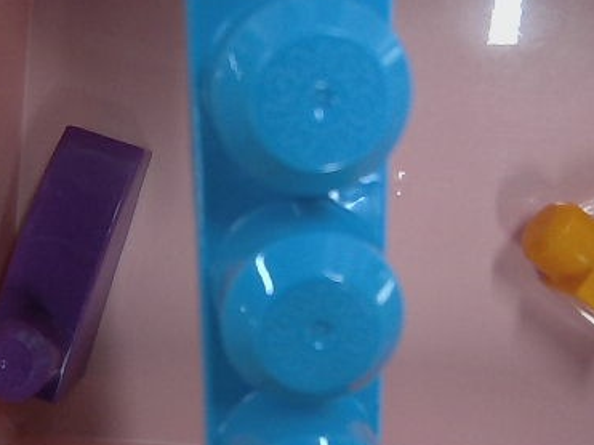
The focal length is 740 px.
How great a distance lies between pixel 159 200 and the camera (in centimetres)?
29.6

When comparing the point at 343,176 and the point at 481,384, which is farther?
the point at 481,384

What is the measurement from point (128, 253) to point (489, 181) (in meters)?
0.148

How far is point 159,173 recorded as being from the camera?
29.6 cm

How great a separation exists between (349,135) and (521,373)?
23.8cm

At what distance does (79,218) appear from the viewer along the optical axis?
263 mm

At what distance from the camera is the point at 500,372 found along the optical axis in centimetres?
31.0

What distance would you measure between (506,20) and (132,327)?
0.194 m

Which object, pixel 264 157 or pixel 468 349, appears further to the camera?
pixel 468 349

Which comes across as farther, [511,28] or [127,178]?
[511,28]

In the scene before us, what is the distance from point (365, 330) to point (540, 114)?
225 mm

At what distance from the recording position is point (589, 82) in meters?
0.306

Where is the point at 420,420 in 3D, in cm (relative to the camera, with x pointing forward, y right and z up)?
(30.9, 4.9, -8.0)

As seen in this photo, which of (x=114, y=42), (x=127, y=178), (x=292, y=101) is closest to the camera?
(x=292, y=101)

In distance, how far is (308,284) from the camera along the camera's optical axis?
104mm

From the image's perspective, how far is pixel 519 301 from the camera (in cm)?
30.9

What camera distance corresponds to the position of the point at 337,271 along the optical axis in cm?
10.5

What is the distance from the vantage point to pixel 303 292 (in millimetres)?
104

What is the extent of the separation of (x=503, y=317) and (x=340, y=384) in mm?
216

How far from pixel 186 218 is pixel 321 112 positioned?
20.4cm

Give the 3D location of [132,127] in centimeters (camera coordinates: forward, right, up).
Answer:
(29.4, -6.6, 3.8)

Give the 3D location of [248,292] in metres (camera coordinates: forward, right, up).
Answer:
(0.105, -0.007, -0.010)

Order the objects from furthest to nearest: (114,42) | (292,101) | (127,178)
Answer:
1. (114,42)
2. (127,178)
3. (292,101)
